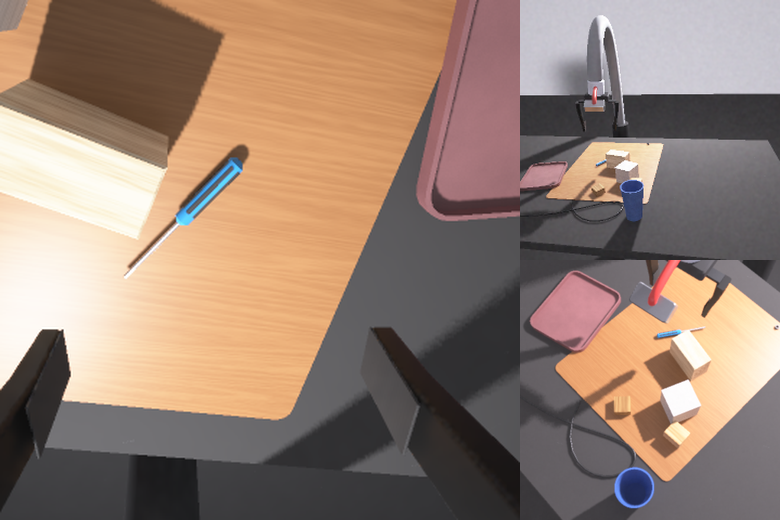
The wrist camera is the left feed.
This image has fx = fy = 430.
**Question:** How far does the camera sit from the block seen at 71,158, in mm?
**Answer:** around 194 mm

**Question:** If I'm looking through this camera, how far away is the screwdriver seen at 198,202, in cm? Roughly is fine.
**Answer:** around 27 cm

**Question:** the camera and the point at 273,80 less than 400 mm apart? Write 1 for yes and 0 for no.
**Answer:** 1

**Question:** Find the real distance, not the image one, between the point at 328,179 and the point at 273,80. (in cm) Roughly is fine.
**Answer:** around 7 cm

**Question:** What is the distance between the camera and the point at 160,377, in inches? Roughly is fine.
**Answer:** around 14 in

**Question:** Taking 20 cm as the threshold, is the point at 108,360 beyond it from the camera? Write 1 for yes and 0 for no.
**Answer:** 1

